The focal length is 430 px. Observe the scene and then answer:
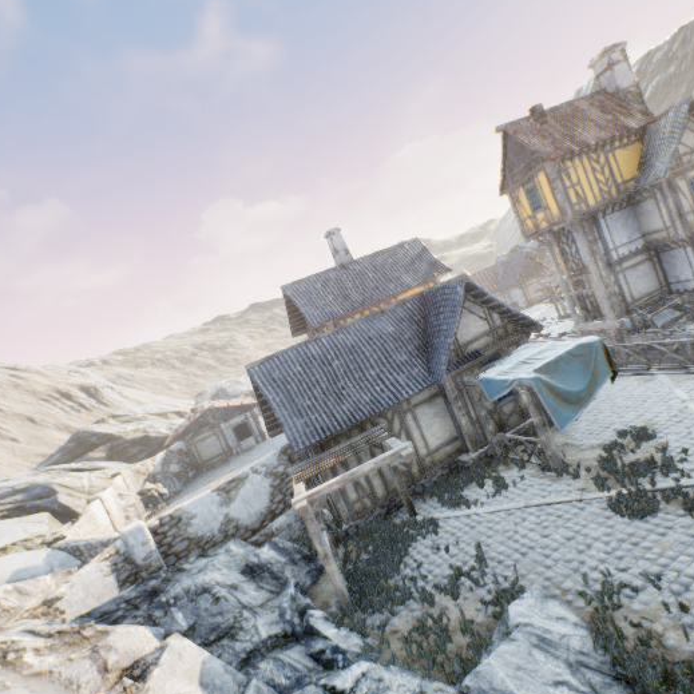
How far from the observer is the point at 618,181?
21.4 m

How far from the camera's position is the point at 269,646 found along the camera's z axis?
9.40m

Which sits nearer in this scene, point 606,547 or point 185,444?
point 606,547

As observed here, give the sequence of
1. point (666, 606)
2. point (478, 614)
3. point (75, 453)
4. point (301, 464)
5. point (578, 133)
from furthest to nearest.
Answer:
point (75, 453), point (578, 133), point (301, 464), point (478, 614), point (666, 606)

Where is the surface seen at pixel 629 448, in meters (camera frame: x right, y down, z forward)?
(8.08, 2.91, 11.78)

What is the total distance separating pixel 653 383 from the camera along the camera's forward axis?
15.4 m

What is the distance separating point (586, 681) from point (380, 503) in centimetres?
859

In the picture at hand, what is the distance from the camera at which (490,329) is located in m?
16.1

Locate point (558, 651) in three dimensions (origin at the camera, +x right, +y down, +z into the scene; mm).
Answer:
(3384, 4868, 6622)

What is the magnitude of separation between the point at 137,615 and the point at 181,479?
24131mm

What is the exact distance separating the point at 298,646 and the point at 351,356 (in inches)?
353

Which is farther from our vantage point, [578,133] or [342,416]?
[578,133]

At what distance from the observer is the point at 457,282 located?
50.0ft

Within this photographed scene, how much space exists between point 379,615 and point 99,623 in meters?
6.60

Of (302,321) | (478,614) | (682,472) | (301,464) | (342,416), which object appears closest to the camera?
(478,614)

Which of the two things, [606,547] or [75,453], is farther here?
[75,453]

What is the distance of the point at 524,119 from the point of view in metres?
22.8

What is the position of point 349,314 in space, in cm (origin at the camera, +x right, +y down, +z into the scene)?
(23, -187, 2522)

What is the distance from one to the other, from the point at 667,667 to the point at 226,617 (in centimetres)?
860

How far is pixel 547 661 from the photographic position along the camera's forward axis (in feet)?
21.0

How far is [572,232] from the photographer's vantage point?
72.3 feet

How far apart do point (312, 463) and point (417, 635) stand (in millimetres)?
5267

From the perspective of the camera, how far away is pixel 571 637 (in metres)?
6.87
